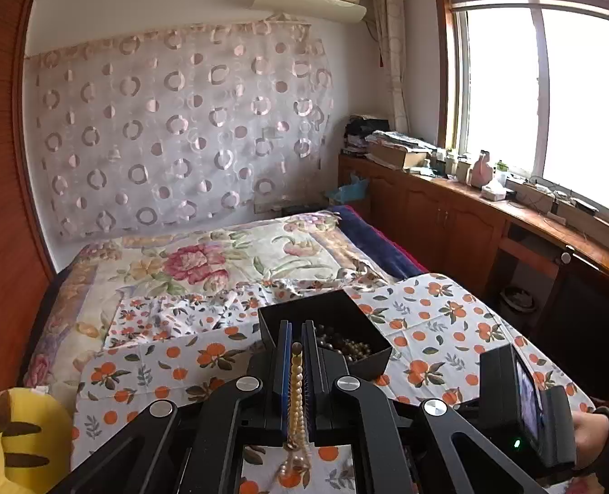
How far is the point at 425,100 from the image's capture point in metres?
1.772

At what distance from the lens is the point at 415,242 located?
1697 millimetres

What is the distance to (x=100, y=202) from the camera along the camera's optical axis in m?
1.586

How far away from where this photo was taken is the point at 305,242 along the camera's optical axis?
4.071ft

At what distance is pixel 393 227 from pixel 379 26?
5.486 ft

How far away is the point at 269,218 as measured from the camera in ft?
7.370

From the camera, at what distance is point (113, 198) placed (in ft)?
5.341

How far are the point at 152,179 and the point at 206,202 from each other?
445 millimetres

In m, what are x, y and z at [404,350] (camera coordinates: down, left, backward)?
(0.145, -0.143, -0.357)

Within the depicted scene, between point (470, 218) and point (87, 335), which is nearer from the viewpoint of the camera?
point (87, 335)

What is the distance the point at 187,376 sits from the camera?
307 millimetres

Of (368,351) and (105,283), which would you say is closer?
(368,351)

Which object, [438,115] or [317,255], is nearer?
[317,255]

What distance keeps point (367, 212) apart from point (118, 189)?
1815 millimetres

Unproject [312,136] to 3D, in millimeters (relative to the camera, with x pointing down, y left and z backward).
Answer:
(-870, -66, -2081)

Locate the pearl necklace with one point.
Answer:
(296, 386)

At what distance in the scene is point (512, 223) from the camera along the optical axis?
107.5 cm

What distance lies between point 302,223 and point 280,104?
1.052 meters
